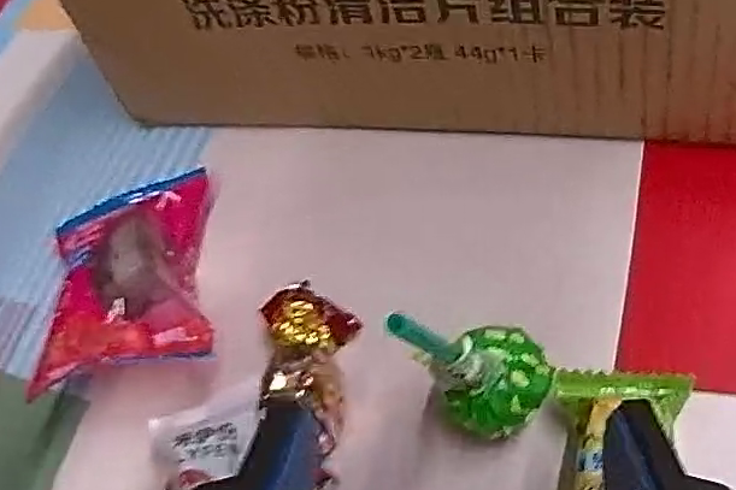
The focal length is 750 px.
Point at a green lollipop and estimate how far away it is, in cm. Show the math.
Position in the image: (492, 376)
Edge pixels: (438, 383), (517, 328)
Apparent span = sqrt((517 - 438)^2 + (383 - 328)^2) = 96 px
Real span ≈ 2.1 cm
Distance = focal length * real span / apparent span = 750 * 2.1 / 96 = 16.4 cm
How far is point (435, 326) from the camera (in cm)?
18.9
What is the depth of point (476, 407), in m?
0.157
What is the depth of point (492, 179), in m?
0.215
